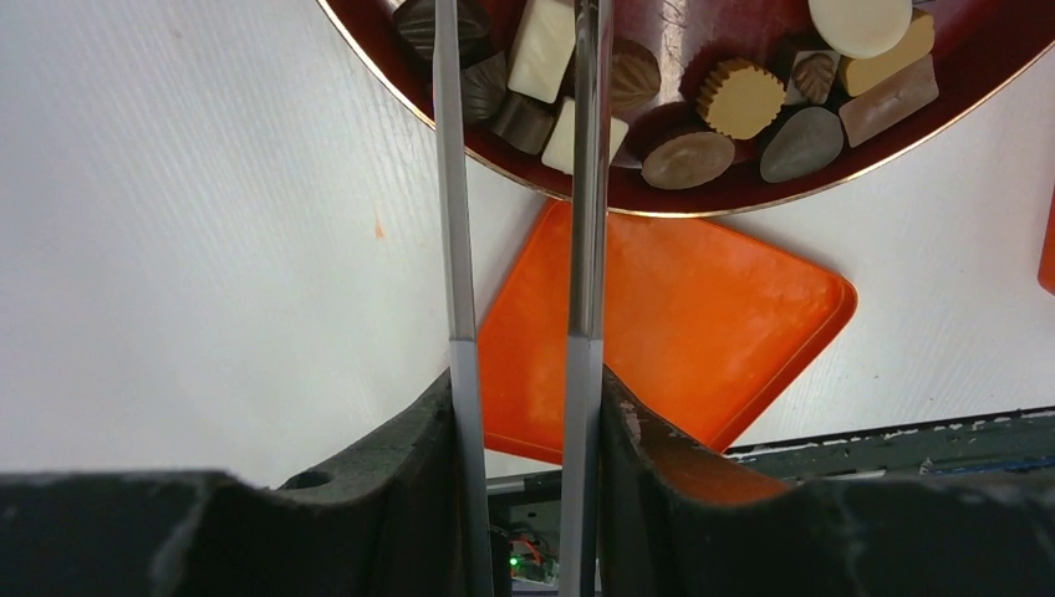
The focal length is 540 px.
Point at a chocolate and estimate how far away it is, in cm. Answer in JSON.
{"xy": [800, 143], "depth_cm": 21.7}
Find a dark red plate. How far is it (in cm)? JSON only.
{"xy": [697, 31], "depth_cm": 20.3}
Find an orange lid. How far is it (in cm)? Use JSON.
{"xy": [727, 311], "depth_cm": 29.3}
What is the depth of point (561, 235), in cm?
25.5
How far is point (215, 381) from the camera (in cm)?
29.6
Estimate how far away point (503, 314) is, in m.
0.282
